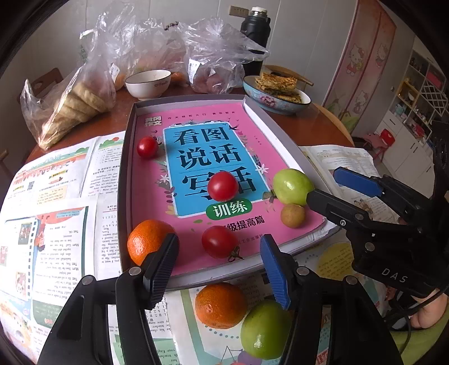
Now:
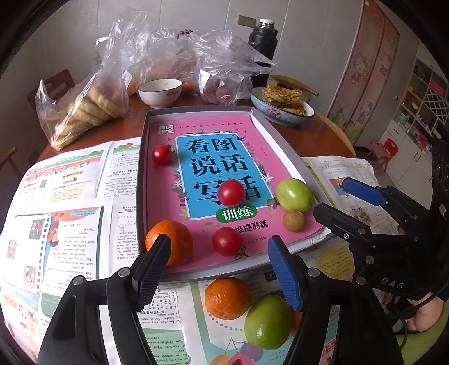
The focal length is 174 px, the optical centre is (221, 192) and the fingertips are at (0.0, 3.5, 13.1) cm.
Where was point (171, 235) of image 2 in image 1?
[154, 237]
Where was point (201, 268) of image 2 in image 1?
[190, 272]
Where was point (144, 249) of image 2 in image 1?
[126, 252]
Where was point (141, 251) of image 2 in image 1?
[123, 254]
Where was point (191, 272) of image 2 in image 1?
[179, 277]
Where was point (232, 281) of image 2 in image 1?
[224, 288]
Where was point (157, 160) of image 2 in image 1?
[142, 153]
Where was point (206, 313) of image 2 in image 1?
[199, 321]
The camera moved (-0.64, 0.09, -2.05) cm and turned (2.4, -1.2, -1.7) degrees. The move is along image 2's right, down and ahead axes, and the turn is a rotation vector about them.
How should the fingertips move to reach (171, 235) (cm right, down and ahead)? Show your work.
Same point in image 1: (154, 237)
Lens distortion: too large to triangulate
Depth ≈ 13.4 cm
Right of the camera ≈ -4.0 cm
Down from the camera ≈ 3.5 cm
From the fingertips = (right, down, depth) − fingertips = (-4.0, 3.5, 13.4) − (0.0, 3.5, 13.1) = (-4.0, 0.0, 0.3) cm
If I closed now, would that point be between the fingertips? maybe
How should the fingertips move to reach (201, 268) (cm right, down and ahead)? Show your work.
Same point in image 1: (190, 272)
Lens distortion: small
With the camera's turn undone = (190, 272) rotated by (-2.4, 1.2, 1.7) degrees = (191, 280)
Shift in y = 280 − 268 = 12 px
Pixels from centre = 280 − 192 = 88 px
Depth = (focal length × move down − pixels from centre × move ahead) ÷ shift = (174 × 0.09 − 88 × (-2.05)) ÷ 12 = (15.66 − (-180.4)) ÷ 12 = 196.06 ÷ 12 = 16.3 cm
Right of the camera ≈ -2.0 cm
Down from the camera ≈ 7.8 cm
From the fingertips = (right, down, depth) − fingertips = (-2.0, 7.8, 16.3) − (0.0, 3.5, 13.1) = (-2.0, 4.3, 3.2) cm
If I closed now, would that point be between the fingertips? no
